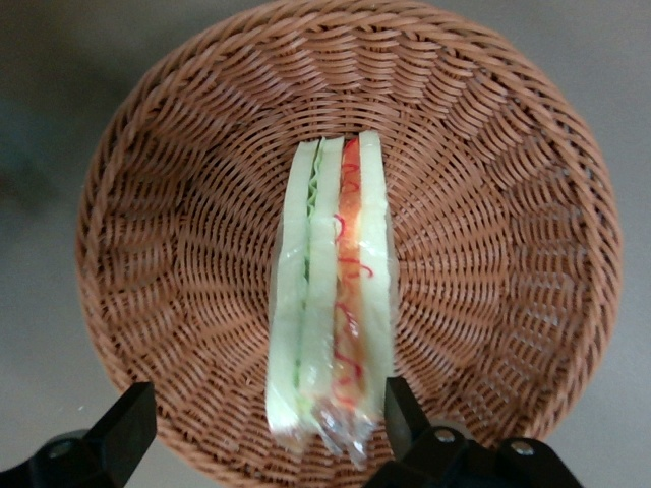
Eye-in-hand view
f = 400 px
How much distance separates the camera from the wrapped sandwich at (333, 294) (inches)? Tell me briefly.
Approximately 6.5 inches.
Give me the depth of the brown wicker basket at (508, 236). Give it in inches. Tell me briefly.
I'd estimate 9.5 inches.
